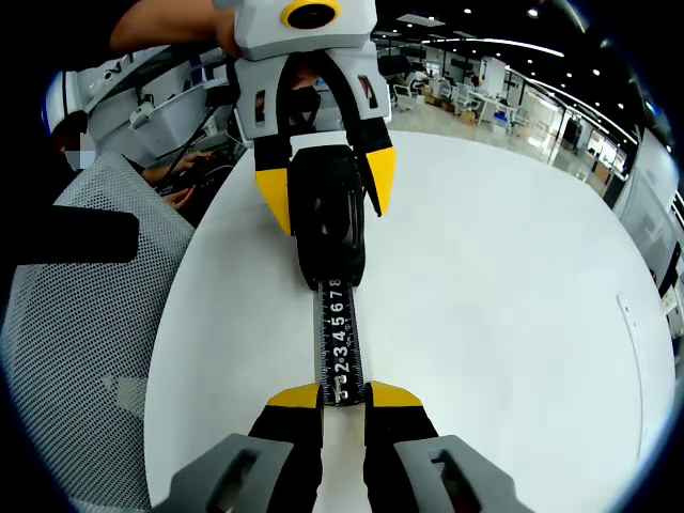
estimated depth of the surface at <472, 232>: 20 centimeters
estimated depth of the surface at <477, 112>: 251 centimeters
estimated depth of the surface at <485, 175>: 29 centimeters
